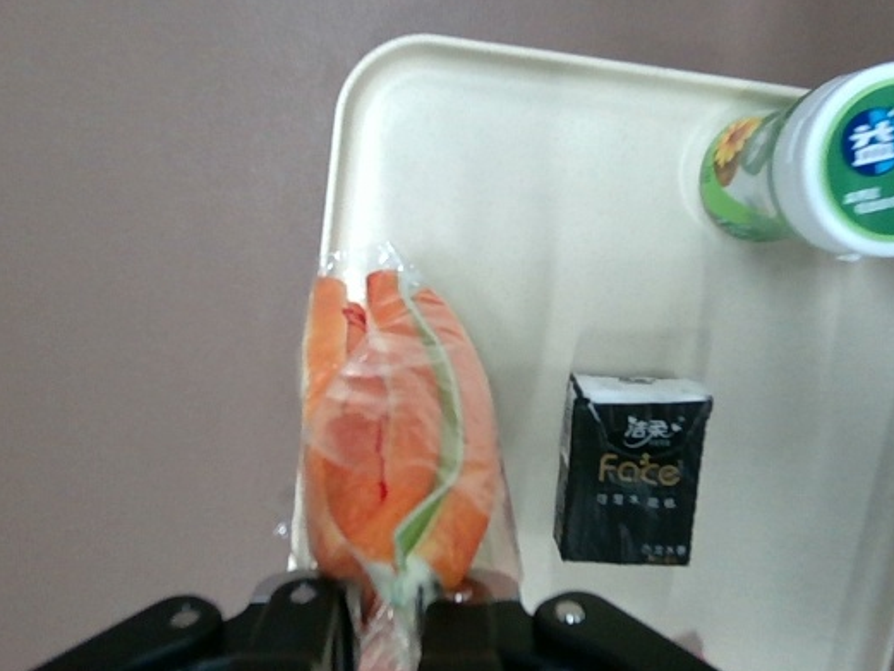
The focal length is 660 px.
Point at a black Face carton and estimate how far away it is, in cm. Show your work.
Location: (632, 429)
Edges: (624, 563), (640, 378)
Size in the image = √((640 - 624)² + (563 - 378)²) = 186 px
Actual size ≈ 7.3 cm
Distance = focal length × actual size / size in the image = 660 × 7.3 / 186 = 25.9 cm
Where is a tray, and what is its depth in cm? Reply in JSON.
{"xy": [529, 175], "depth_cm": 26.5}
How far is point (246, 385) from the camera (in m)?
0.281
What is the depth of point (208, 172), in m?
0.268
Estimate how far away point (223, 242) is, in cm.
27.2
